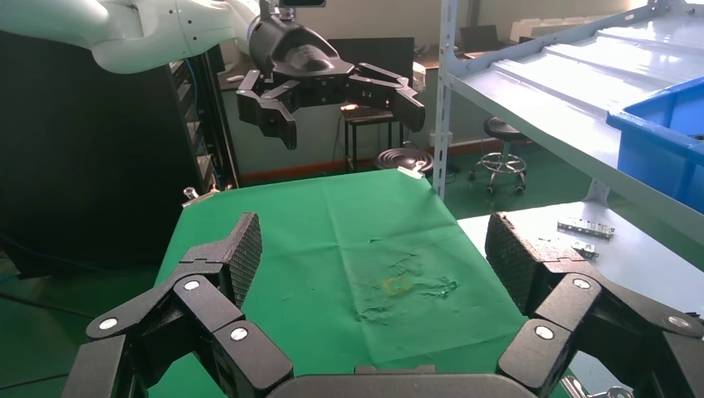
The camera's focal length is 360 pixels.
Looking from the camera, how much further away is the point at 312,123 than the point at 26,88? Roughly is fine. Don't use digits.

One hundred nineteen centimetres

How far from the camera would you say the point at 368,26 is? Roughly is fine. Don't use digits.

Two hundred forty-one centimetres

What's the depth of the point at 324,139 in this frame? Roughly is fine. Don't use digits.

Two hundred seventy-three centimetres

